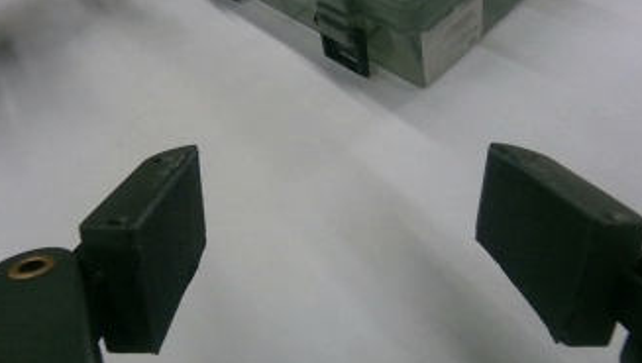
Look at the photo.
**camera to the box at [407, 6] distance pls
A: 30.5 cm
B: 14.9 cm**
B

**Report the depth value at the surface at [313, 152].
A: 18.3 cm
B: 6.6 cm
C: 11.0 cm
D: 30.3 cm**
A

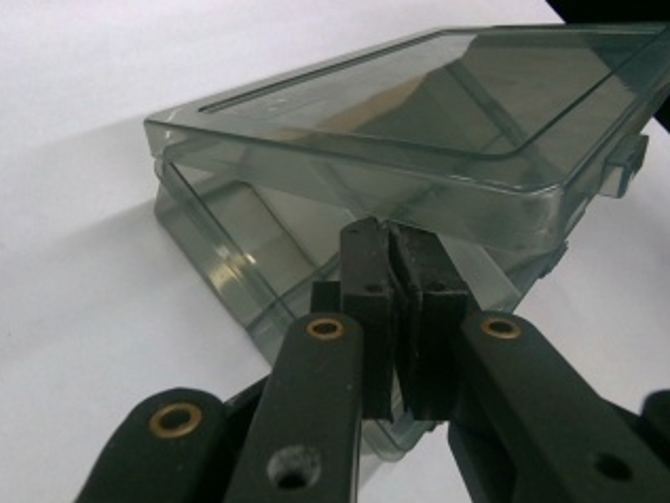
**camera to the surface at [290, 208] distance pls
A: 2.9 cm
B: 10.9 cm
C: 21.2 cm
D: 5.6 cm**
C

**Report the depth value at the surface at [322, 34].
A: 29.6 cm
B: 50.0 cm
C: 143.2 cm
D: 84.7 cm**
A

